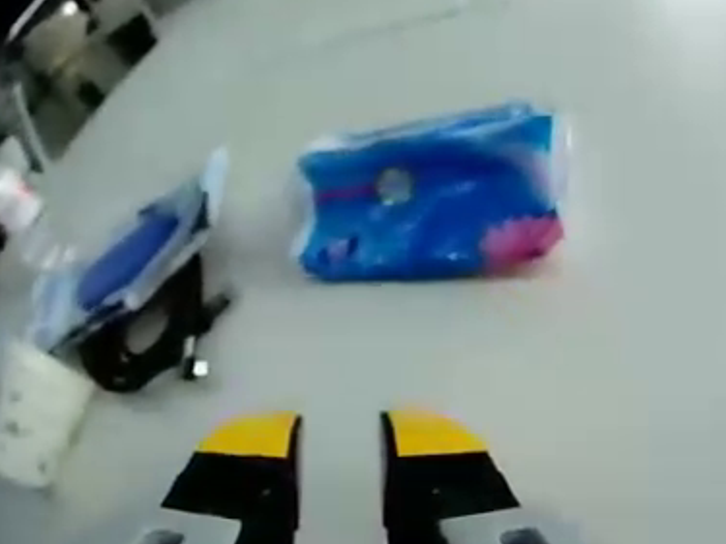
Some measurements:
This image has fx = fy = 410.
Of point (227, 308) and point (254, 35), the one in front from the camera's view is point (227, 308).
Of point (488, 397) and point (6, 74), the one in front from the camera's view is point (488, 397).
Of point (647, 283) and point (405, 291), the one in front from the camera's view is point (647, 283).
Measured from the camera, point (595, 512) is 0.109 m away.
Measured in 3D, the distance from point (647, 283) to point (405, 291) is 0.110 m.
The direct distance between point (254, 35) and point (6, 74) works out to 4.538 m.
